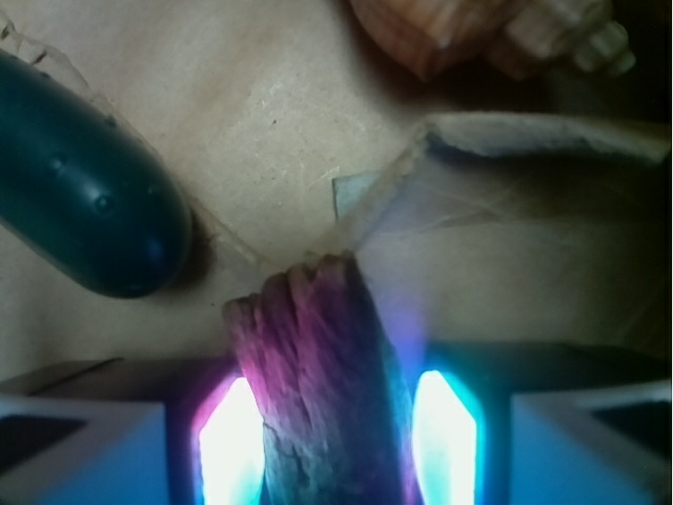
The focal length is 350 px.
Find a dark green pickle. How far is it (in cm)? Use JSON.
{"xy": [89, 189], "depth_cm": 3.9}
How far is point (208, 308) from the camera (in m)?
0.061
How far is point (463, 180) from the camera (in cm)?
5.7
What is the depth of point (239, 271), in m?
0.060
